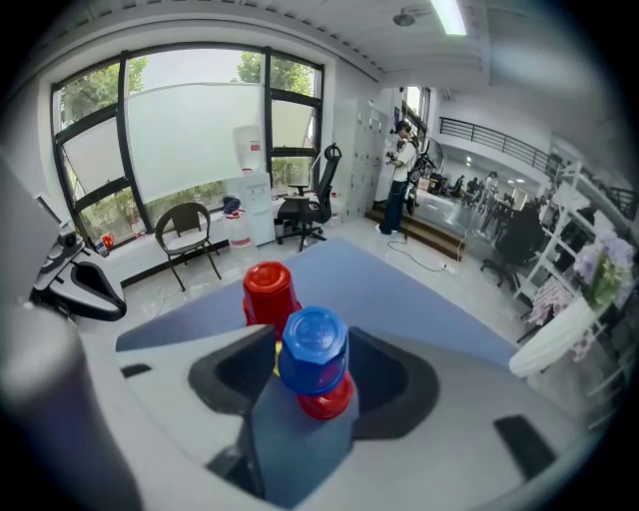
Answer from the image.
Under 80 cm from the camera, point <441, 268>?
nope
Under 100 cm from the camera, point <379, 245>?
nope
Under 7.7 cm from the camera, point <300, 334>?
nope
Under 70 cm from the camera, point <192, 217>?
nope
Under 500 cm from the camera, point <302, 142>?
yep
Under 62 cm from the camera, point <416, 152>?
nope
